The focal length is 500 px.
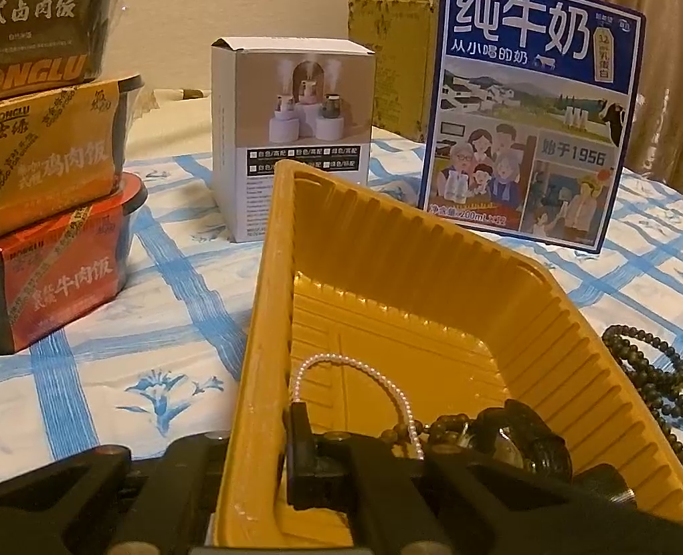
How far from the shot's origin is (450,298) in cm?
35.0

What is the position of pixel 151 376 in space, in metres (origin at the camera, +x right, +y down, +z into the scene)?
(-0.118, 0.062, 0.292)

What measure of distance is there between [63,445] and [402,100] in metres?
0.874

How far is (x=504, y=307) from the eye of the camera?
35.3 centimetres

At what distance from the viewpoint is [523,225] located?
538mm

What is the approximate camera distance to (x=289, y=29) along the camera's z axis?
3.941 feet

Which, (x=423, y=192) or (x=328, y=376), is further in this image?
(x=423, y=192)

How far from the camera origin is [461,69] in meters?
0.476

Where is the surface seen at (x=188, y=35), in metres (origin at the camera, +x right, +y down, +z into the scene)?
(-0.357, -0.593, 1.071)

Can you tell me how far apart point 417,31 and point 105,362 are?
0.809 meters

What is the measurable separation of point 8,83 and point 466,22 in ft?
1.377

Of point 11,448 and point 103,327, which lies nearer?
point 11,448

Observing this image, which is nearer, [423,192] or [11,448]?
[11,448]

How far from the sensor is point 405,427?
0.239 meters

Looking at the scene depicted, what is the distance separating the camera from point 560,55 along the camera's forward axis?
1.471 ft

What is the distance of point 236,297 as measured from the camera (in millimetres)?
381

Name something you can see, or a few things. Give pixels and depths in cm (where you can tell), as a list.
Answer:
- necklace [656,375]
- yellow plastic tray [429,221]: 33.0 cm
- white pearl strand [399,398]
- small white box [295,134]: 43.9 cm

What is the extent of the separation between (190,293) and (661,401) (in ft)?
1.207
